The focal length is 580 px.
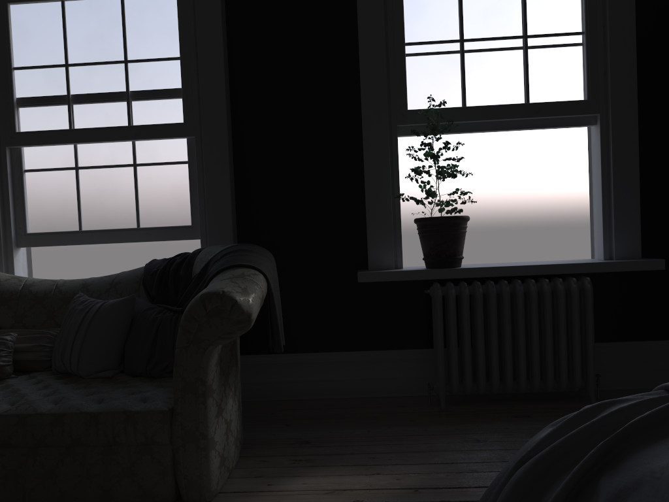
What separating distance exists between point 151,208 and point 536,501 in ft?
11.1

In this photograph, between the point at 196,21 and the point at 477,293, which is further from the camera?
the point at 196,21

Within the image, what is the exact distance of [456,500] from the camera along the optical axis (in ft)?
8.11

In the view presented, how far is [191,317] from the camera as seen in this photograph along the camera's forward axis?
8.26ft

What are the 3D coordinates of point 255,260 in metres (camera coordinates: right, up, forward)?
(-0.40, 0.01, 2.91)

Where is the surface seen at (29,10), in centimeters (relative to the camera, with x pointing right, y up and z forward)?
(-216, 179, 410)

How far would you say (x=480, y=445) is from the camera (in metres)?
3.10

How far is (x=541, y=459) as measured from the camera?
5.08 ft

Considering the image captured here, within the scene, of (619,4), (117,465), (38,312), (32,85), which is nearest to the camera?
(117,465)

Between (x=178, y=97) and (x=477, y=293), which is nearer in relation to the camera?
(x=477, y=293)

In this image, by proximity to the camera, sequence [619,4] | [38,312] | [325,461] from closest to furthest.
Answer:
[325,461] → [38,312] → [619,4]

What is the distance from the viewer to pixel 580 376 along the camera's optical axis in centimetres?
372

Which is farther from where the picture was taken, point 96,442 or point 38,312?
point 38,312

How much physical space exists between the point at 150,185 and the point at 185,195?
27 centimetres

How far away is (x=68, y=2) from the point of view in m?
4.08

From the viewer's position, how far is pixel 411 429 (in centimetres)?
340

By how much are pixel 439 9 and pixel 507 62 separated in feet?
1.94

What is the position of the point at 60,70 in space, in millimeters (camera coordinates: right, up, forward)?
(-1943, 1362, 4106)

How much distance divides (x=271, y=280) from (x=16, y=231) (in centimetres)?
241

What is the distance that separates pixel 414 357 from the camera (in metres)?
4.12

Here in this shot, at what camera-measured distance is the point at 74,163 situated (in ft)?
13.7

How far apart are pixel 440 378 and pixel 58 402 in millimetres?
2244

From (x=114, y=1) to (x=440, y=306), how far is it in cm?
309
